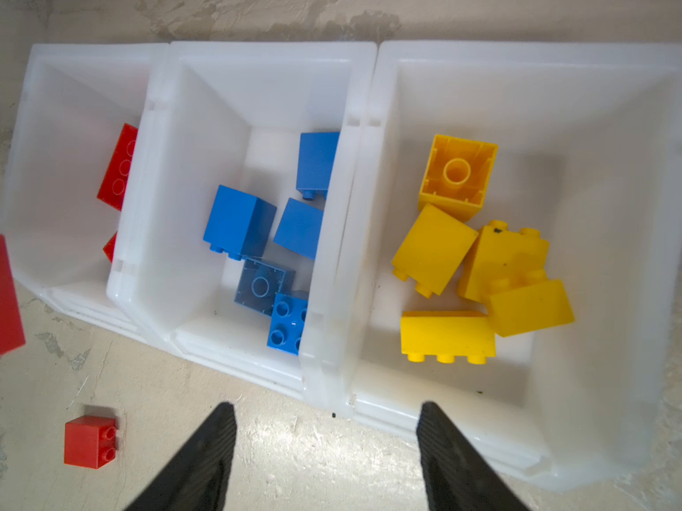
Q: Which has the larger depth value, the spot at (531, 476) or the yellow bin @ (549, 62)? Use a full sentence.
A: Between the spot at (531, 476) and the yellow bin @ (549, 62), the more distant from the lens is the spot at (531, 476).
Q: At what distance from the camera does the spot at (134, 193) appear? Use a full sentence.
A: The picture puts the spot at (134, 193) at a depth of 166 millimetres.
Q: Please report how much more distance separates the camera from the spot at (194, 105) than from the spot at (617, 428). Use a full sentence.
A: Behind the spot at (617, 428), at a greater camera distance, sits the spot at (194, 105), by 66 millimetres.
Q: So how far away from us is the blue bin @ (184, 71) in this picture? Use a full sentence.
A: From the viewpoint of this photo, the blue bin @ (184, 71) is 167 millimetres away.
